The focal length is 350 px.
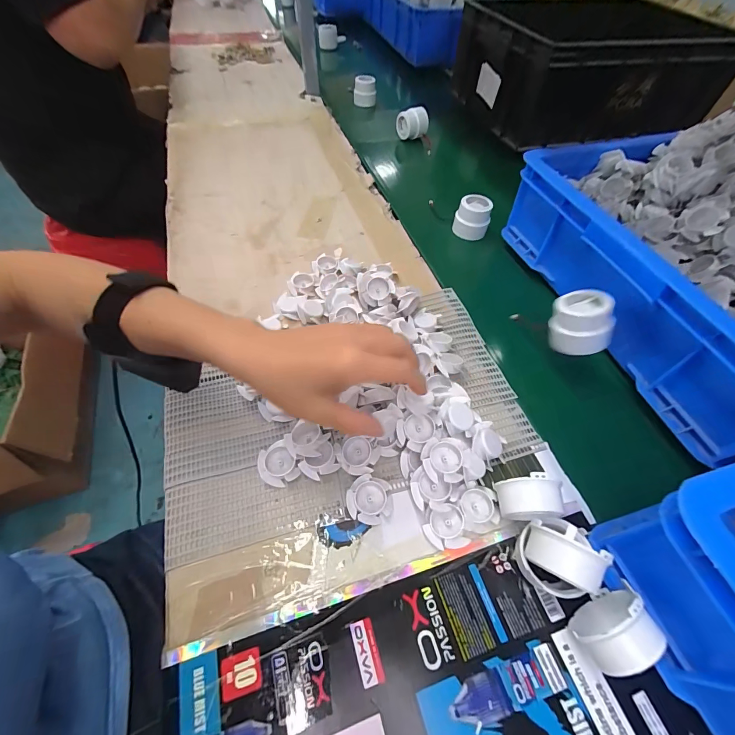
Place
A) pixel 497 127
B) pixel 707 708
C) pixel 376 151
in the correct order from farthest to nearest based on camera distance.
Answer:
pixel 376 151 > pixel 497 127 > pixel 707 708

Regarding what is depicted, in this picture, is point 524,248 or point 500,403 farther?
point 524,248

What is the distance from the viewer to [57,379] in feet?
3.009

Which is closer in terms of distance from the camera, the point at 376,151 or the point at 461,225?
the point at 461,225

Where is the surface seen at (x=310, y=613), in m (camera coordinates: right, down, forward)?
(-0.043, 0.184, 0.263)

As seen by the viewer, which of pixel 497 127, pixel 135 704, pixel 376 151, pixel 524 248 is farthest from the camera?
pixel 376 151

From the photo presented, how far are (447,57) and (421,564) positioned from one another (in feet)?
4.298

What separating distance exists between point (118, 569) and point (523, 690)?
42.4 cm

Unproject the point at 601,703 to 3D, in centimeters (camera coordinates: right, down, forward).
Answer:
(15.9, 22.9, 23.8)

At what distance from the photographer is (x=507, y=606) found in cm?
27.3

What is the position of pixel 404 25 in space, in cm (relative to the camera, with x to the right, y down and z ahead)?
(10.2, -95.1, 97.6)

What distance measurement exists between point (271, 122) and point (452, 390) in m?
0.779

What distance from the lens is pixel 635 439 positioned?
46.5 centimetres

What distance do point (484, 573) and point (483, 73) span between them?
0.915m

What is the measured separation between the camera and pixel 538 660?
0.254 meters

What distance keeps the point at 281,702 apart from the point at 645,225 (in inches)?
22.80

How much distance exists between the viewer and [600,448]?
1.611ft

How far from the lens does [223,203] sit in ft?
1.923

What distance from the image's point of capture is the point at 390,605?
272 millimetres

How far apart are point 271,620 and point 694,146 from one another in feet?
2.173

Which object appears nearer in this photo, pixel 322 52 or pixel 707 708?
pixel 707 708

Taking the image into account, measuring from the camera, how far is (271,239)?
1.751 feet

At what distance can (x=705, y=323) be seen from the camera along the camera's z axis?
1.011ft
